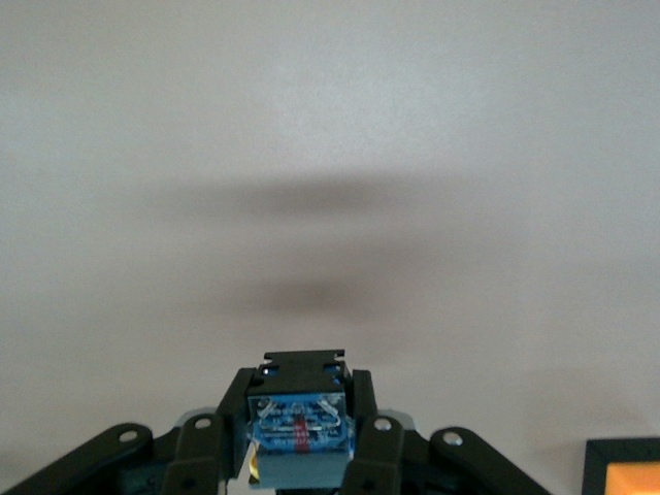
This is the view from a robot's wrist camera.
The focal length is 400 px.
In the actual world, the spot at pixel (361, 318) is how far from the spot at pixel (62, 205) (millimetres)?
276
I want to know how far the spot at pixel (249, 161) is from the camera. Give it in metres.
0.325
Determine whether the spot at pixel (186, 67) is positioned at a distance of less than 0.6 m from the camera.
Yes
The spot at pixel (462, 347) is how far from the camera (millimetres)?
360
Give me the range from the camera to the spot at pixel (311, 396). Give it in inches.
5.0
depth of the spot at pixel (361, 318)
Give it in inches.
14.0
